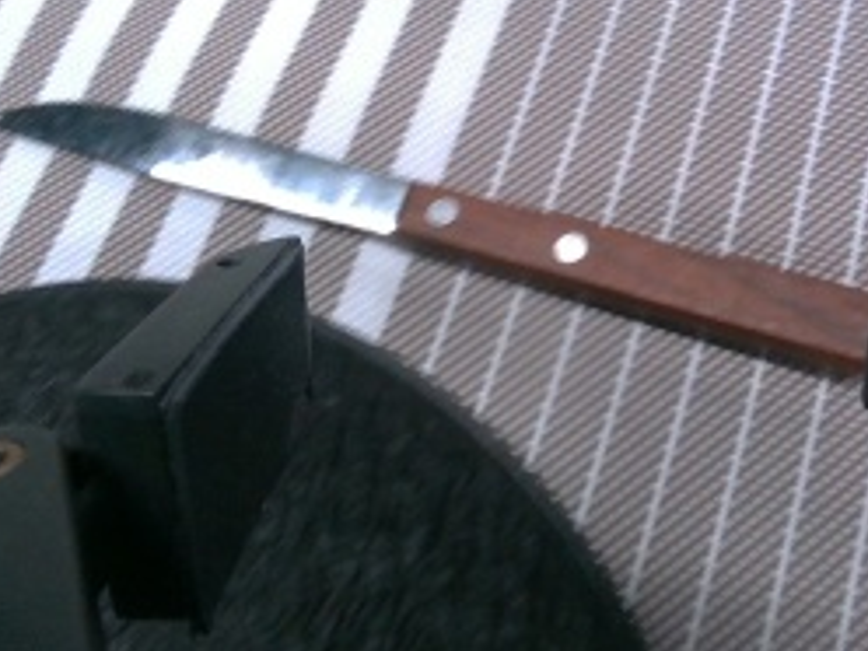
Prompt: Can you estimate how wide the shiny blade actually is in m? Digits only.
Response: 0.014

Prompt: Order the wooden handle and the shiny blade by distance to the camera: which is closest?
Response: wooden handle

